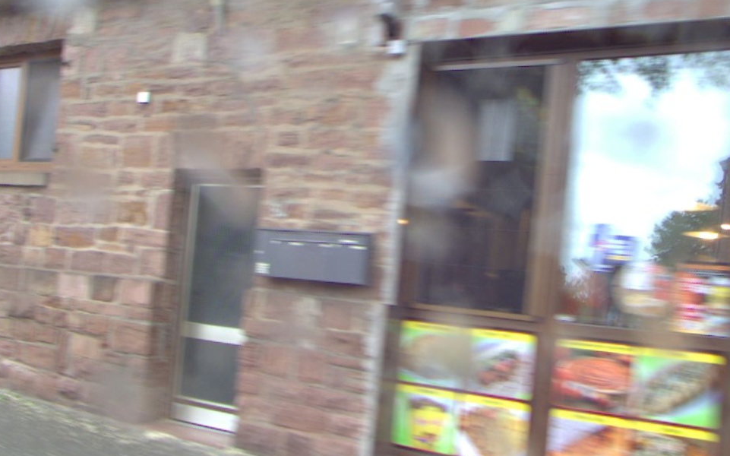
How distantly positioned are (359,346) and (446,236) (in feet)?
3.63

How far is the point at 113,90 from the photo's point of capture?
6786mm

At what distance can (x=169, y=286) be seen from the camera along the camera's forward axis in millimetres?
6317

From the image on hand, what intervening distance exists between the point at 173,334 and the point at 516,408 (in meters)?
3.04

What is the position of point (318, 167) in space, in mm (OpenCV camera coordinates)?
(-341, -420, 5600)

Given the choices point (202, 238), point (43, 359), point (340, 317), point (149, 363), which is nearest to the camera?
point (340, 317)

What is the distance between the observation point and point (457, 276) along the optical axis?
6289 mm

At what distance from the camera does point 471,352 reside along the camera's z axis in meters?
5.09

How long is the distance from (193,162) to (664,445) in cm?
408

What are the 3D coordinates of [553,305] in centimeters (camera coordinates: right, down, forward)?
(122, 48, 482)

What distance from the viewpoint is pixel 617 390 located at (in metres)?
4.58

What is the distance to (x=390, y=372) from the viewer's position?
207 inches

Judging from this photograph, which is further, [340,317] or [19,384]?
[19,384]

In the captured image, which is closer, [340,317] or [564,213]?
[564,213]

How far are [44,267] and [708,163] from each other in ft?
26.7

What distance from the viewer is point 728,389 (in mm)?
4275

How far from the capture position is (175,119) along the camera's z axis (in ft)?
21.0

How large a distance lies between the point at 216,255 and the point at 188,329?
3.98 feet

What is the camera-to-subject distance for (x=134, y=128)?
658cm

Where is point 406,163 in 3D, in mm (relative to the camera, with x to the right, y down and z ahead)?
(288, -424, 5267)

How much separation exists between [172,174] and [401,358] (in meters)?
2.50

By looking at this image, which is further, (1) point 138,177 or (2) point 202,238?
(2) point 202,238

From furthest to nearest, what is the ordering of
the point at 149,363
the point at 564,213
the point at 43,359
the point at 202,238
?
the point at 202,238 → the point at 43,359 → the point at 149,363 → the point at 564,213
